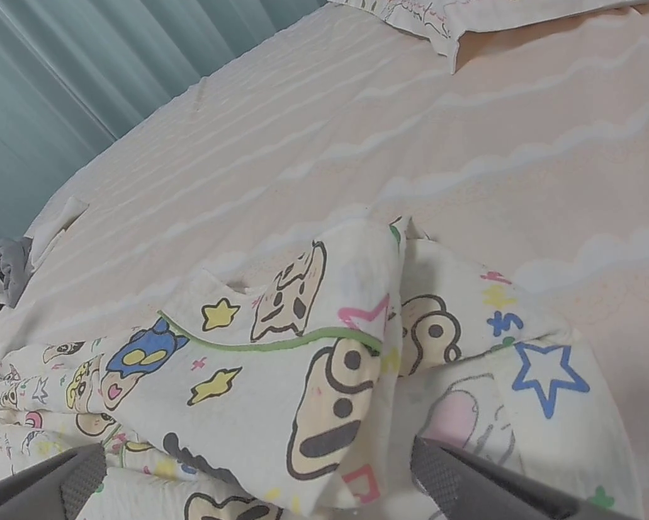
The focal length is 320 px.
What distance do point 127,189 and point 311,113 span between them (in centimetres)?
36.6

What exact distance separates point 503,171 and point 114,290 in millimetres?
318

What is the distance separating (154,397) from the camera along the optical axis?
116 mm

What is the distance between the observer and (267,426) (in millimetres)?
83

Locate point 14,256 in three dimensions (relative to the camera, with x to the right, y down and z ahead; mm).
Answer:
(-636, -21, 484)

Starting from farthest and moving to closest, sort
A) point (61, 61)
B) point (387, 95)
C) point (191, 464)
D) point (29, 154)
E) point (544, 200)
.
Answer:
point (29, 154) > point (61, 61) > point (387, 95) > point (544, 200) > point (191, 464)

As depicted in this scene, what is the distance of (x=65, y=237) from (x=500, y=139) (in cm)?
70.6

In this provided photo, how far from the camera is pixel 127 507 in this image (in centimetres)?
8.7

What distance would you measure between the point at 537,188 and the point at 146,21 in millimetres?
1558

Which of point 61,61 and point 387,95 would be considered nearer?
point 387,95

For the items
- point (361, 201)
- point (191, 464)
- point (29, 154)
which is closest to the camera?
point (191, 464)

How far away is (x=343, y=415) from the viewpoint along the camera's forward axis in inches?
2.94

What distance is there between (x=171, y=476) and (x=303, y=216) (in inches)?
6.47

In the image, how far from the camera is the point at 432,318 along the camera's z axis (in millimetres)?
113

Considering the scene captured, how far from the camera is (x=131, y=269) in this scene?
278mm

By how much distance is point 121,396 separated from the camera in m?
0.123

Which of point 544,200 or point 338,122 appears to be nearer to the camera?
point 544,200

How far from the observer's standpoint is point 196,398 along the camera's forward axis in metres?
0.108

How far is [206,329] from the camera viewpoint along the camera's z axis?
0.151 metres

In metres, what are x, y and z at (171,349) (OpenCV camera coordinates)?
(-0.074, 0.044, 0.144)

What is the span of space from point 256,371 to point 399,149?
17.4 centimetres

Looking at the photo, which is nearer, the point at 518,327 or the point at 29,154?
the point at 518,327

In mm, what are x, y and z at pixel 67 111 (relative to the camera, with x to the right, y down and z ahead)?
(-1244, -789, 1239)
